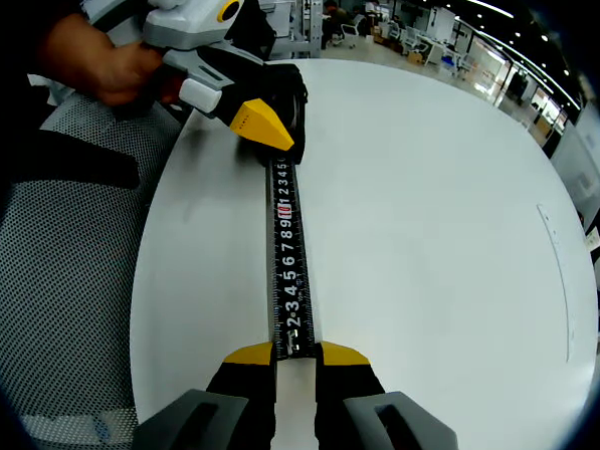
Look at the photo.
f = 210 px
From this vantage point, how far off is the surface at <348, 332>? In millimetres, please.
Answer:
124
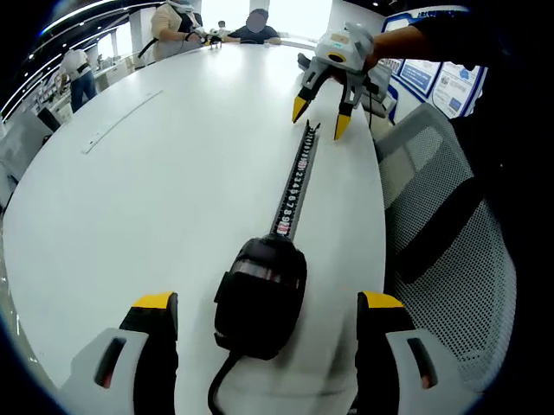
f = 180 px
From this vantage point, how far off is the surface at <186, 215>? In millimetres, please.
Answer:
195
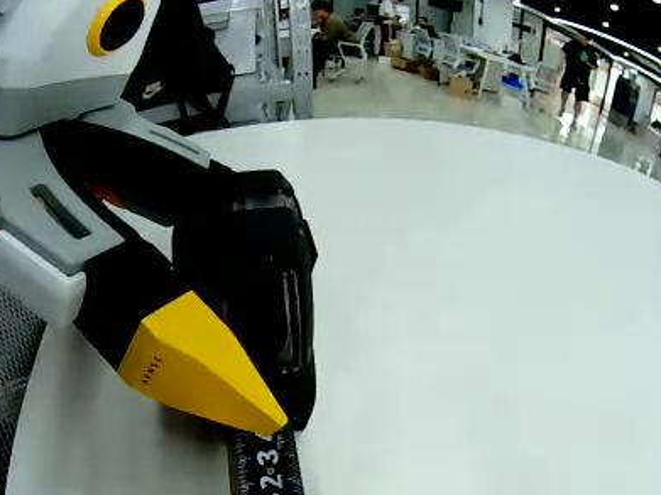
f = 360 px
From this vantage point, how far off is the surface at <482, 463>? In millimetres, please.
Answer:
124
